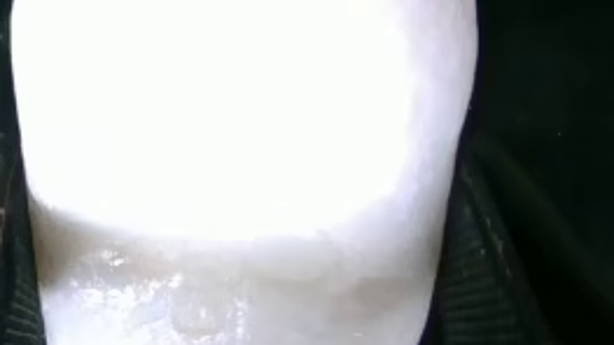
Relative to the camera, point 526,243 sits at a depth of ten centimetres.
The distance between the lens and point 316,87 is ten centimetres.
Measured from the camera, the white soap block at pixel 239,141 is ten centimetres away.
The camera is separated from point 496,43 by twelve centimetres.
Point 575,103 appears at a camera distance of thirteen centimetres.
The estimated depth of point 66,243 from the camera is ten centimetres.
